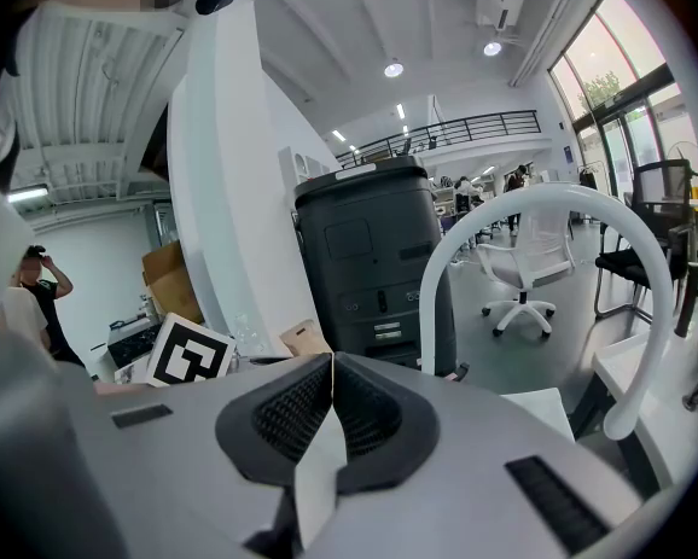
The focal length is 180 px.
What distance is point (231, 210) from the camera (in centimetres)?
36.9

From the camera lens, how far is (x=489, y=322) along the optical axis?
3.753ft

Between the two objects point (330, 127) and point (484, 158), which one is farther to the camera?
point (330, 127)

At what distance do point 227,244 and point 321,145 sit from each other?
125.57 inches

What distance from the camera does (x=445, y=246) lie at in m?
0.14

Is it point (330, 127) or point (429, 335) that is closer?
point (429, 335)

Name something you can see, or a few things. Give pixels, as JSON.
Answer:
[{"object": "white curved spout", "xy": [545, 197]}]

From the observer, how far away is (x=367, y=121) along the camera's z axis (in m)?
4.31

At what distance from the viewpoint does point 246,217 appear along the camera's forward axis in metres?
0.41

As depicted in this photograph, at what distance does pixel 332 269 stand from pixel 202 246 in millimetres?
436

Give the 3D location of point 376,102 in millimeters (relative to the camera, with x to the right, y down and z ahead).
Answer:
(842, -4874, 3765)

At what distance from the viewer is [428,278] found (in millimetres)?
159

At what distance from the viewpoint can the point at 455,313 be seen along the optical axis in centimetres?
145.2

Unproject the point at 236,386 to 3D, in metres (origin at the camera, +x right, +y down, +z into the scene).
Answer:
(-0.047, 0.047, 0.064)

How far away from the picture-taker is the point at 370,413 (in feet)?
0.25

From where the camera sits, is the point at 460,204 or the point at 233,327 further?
the point at 460,204

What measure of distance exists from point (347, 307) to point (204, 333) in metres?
0.57

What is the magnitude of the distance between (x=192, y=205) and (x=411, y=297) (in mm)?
783
